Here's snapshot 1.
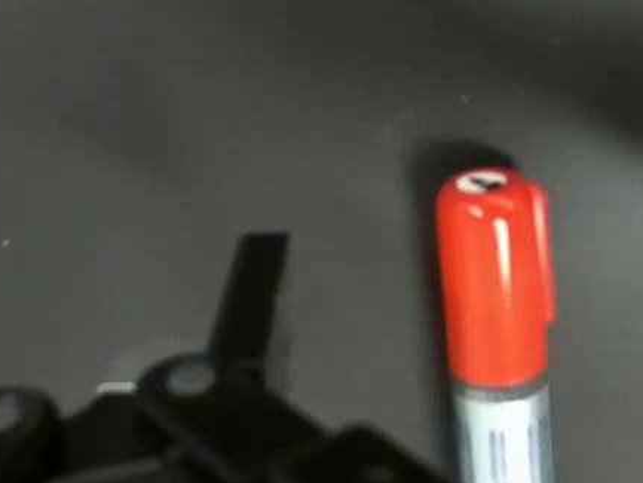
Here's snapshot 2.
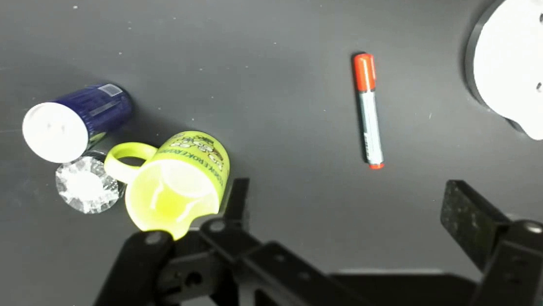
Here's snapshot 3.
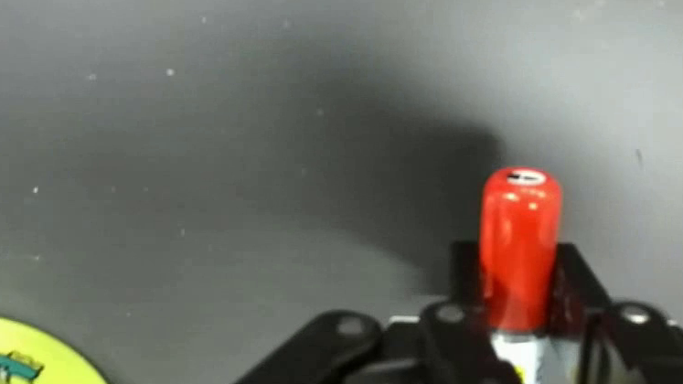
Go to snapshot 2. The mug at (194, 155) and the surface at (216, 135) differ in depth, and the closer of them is the mug at (194, 155).
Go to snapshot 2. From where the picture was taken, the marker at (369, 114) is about 16 inches away.
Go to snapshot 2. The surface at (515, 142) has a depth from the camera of 16 inches.
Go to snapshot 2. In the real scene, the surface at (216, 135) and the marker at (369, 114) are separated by 7 inches, point to point.
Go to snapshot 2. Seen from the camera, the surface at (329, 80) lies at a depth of 16 inches.
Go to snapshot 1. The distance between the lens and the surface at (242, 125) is 8 inches.
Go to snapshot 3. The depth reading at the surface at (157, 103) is 7 inches.
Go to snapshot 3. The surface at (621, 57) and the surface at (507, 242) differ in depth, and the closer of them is the surface at (507, 242).
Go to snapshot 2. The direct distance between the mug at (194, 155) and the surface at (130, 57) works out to 5 inches.
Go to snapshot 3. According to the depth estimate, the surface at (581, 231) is 8 inches from the camera.
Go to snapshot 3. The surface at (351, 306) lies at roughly 8 inches from the camera.
